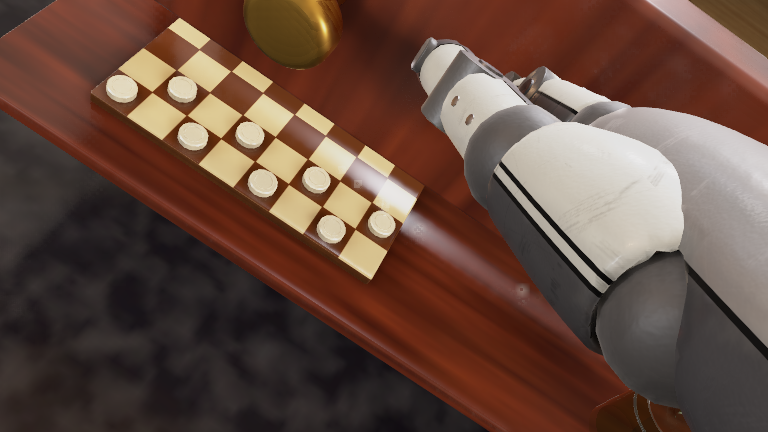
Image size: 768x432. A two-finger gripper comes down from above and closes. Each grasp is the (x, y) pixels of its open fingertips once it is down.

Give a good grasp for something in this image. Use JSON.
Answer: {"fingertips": [[361, 210], [398, 241]]}

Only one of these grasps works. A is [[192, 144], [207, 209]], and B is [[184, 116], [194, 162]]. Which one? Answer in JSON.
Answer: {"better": "B", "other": "finger_hits_object"}

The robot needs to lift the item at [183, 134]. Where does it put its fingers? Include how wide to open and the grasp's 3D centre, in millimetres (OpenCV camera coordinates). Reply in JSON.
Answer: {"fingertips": [[166, 131], [218, 146]], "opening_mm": 50, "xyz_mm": [-184, -74, 639]}

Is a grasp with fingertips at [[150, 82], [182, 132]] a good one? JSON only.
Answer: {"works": false, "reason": "misses"}

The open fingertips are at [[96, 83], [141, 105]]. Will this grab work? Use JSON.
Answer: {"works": true}

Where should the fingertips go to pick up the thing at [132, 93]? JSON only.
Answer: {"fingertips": [[93, 86], [149, 96]]}

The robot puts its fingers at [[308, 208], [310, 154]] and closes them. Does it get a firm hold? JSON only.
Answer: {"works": true}

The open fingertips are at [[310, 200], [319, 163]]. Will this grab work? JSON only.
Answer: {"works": true}

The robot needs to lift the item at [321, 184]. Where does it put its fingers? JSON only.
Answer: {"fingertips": [[294, 169], [335, 194]]}

